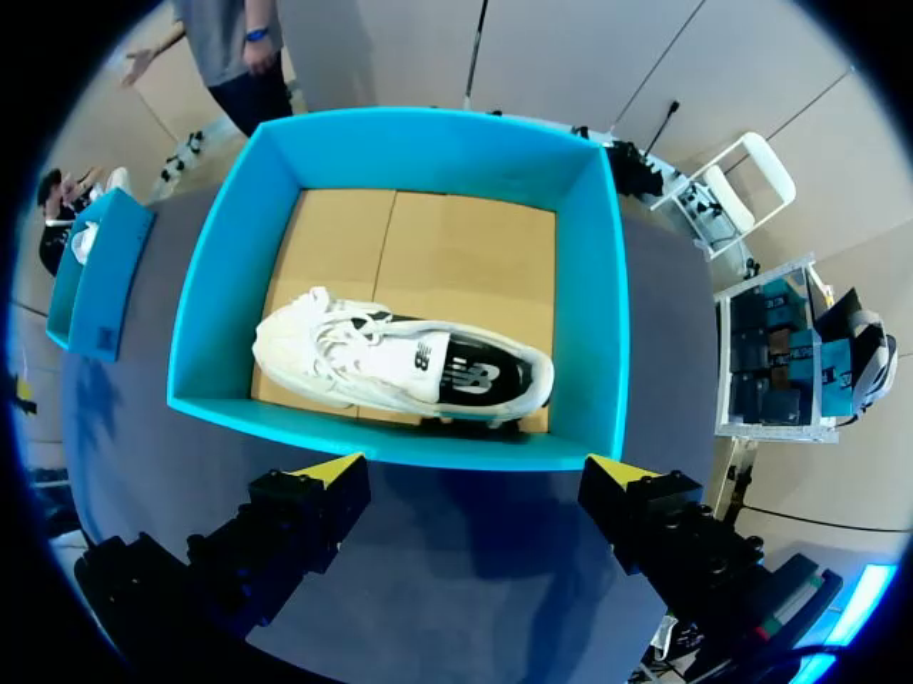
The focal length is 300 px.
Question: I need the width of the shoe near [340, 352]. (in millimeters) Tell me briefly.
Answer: The width across the shoe near [340, 352] works out to 70 millimetres.

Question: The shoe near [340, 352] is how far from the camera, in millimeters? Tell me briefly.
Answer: From the lens, the shoe near [340, 352] is about 225 millimetres away.

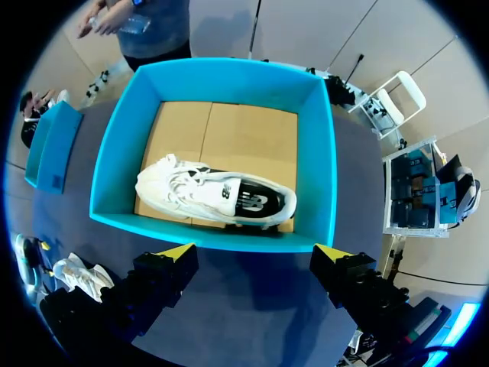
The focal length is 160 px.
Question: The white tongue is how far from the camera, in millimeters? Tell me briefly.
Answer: From the lens, the white tongue is about 217 millimetres away.

